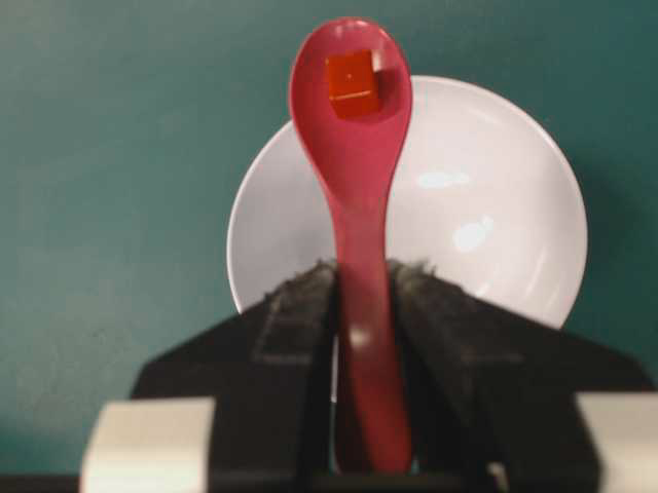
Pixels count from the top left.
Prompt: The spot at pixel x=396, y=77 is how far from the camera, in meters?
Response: 0.166 meters.

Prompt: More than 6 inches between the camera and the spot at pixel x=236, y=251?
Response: Yes.

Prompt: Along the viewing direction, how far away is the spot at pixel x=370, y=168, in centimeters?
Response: 16.3 centimeters.

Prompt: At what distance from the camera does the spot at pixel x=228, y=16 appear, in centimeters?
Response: 42.1 centimeters.

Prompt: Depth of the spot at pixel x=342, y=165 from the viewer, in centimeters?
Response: 16.4 centimeters.

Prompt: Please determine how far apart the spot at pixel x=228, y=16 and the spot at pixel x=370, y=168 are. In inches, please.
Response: 11.8 inches.

